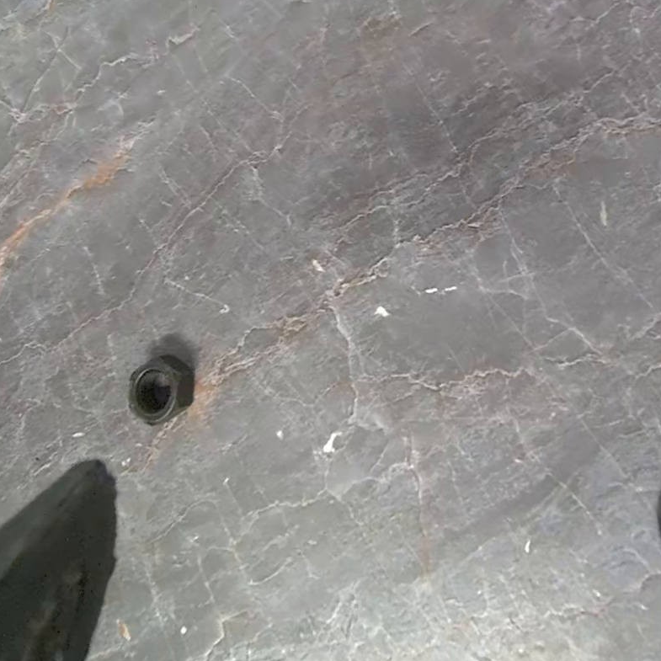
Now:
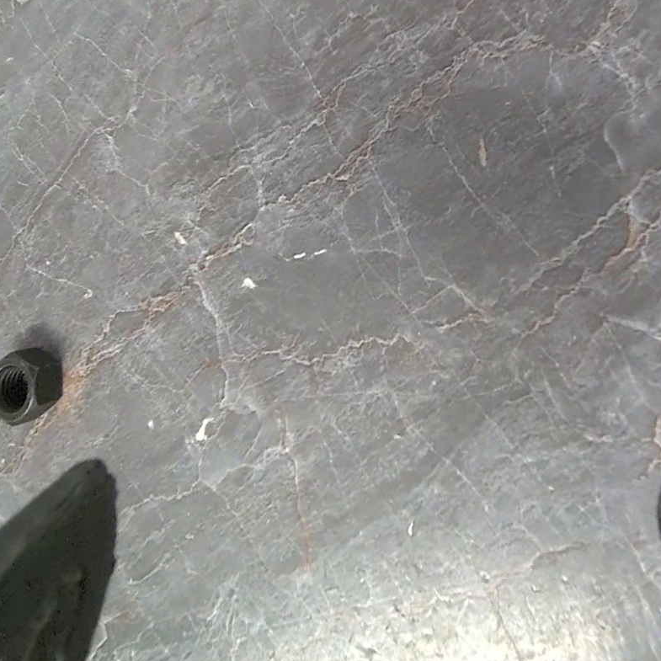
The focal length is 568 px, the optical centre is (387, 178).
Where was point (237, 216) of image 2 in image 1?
[373, 250]
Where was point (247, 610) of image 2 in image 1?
[365, 616]
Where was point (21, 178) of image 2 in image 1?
[165, 198]
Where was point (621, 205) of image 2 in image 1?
out of view
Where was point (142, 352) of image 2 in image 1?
[275, 367]
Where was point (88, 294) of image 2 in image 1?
[225, 309]
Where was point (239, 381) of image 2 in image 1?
[368, 399]
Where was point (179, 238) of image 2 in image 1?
[317, 266]
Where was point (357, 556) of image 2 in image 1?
[475, 569]
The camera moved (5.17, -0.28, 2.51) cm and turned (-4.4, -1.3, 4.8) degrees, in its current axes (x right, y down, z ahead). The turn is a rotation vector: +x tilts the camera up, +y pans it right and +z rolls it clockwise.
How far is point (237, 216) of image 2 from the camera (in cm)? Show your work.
In image 1: (373, 250)
Lens distortion: small
With the camera's turn undone = (373, 250) rotated by (4.4, 1.3, -4.8) degrees = (390, 206)
Shift in x = 390 - 237 = 153 px
Pixels from centre = 390 - 387 = 3 px
Depth = (focal length * move right - pixels from centre * move ahead) / shift = (568 * 5.17 - 3 * 2.51) / 153 = (2936.56 - 7.53) / 153 = 2929.03 / 153 = 19.1 cm
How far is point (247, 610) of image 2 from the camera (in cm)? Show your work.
In image 1: (365, 616)
Lens distortion: small, but non-square pixels can throw off triangulation
Estimated depth: about 17.6 cm
